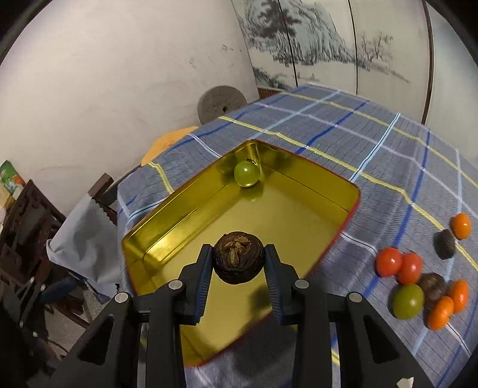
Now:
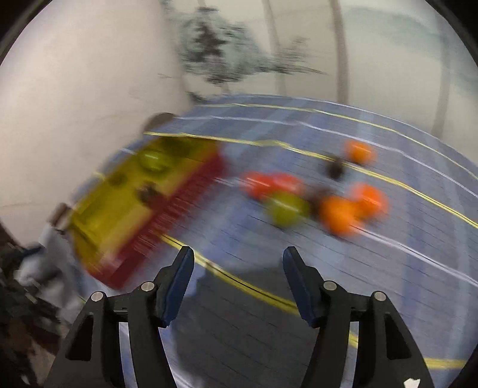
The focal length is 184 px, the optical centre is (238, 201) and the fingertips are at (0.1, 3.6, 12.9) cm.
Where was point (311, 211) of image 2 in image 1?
[423, 303]
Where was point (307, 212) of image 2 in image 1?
[420, 304]
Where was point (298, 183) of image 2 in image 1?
[418, 262]
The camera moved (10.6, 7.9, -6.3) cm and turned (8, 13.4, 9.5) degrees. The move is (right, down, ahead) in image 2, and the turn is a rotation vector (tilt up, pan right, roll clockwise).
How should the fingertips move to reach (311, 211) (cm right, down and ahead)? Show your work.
Same point in image 1: (423, 303)
Lens distortion: too large to triangulate
Estimated depth ~ 18.0 cm
Right of the camera ~ 7.6 cm
Down from the camera ~ 1.0 cm
From the fingertips = (right, down, depth) - fingertips = (7.6, 1.0, 18.0) - (0.1, 3.6, 12.9) = (7.5, -2.6, 5.1) cm
If I closed now, would that point be between the fingertips? no
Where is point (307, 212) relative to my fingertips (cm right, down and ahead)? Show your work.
Same point in image 1: (420, 304)
Lens distortion: too large to triangulate
Estimated depth ~ 18.4 cm
Right of the camera ~ 7.3 cm
Down from the camera ~ 1.2 cm
From the fingertips = (right, down, depth) - fingertips = (7.3, 1.2, 18.4) - (0.1, 3.6, 12.9) = (7.2, -2.4, 5.5) cm
If I closed now, would that point be between the fingertips? no
